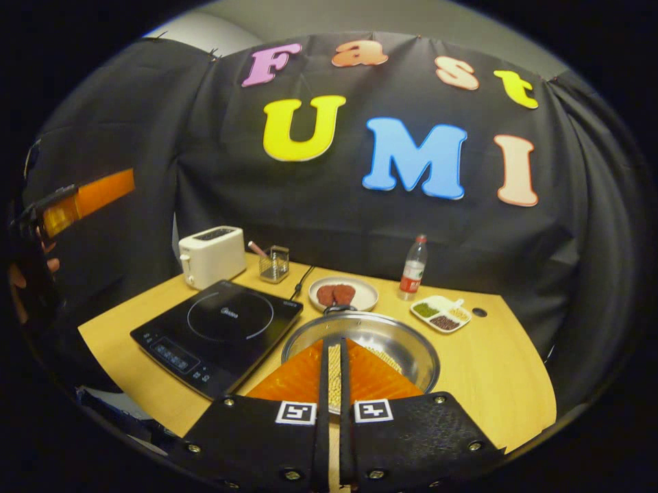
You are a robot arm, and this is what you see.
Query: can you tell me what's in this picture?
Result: it's a wide fisheye view of a wooden table with kitchen things and food on it, in front of black fabric with big colorful letters, with a gripper at the bottom.
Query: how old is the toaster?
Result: i can't tell how old the toaster is from a photo.
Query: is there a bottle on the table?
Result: yes, there's a clear bottle with a red cap and label towards the back.
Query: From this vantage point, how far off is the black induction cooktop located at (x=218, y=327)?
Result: 387 millimetres
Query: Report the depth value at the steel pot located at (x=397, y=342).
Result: 404 millimetres
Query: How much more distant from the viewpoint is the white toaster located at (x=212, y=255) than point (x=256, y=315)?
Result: 138 millimetres
